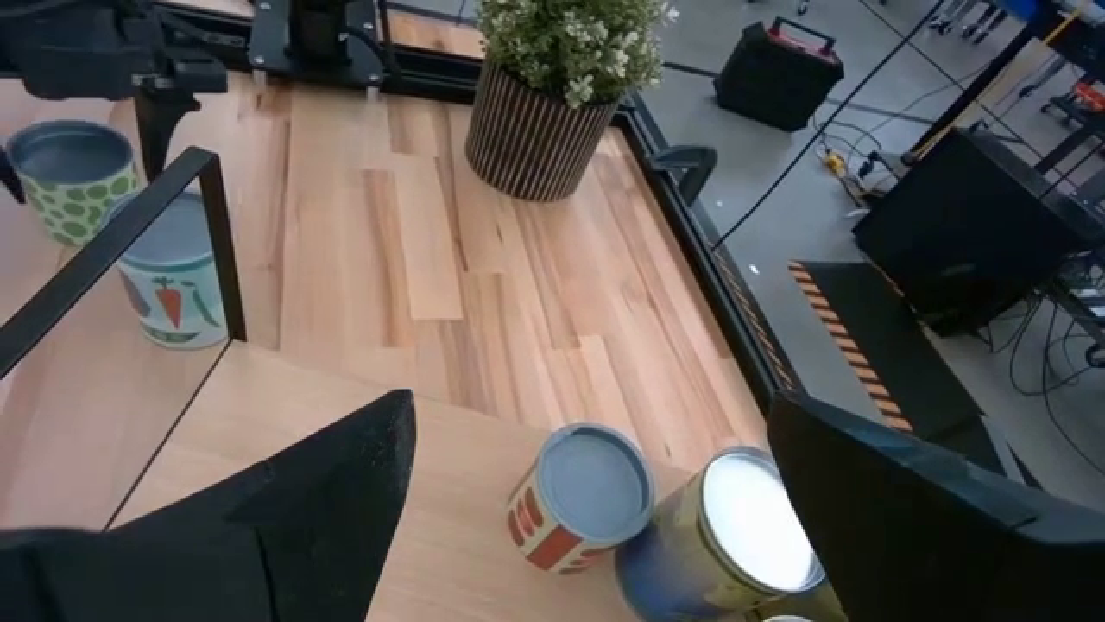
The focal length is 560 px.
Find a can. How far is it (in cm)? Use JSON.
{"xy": [580, 498], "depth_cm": 28.5}
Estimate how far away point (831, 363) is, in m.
1.849
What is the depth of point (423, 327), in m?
0.436
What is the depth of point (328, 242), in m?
0.459
